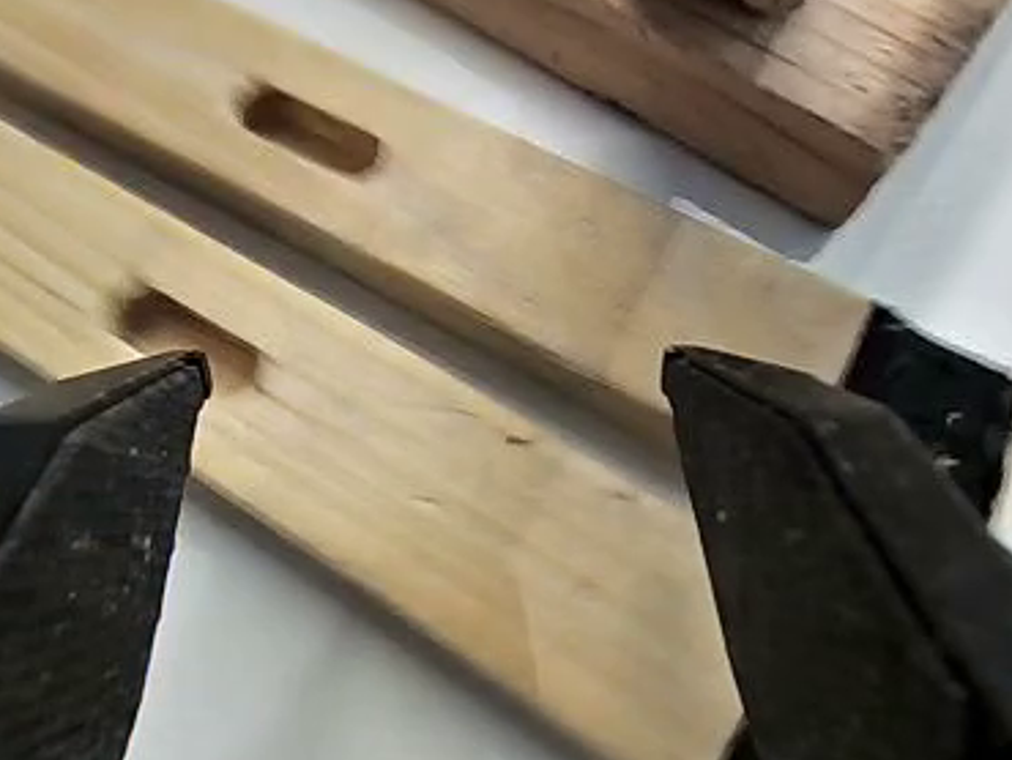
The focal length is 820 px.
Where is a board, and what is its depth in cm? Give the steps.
Location: (553, 266)
Endpoints: (317, 251), (396, 86)
Apparent span = sqrt((396 - 317)^2 + (251 - 86)^2) = 183 px
Actual span ≈ 3.5 cm
Depth = focal length * actual span / apparent span = 820 * 3.5 / 183 = 15.7 cm
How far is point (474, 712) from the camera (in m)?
0.14
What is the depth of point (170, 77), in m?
0.16
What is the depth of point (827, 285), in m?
0.14
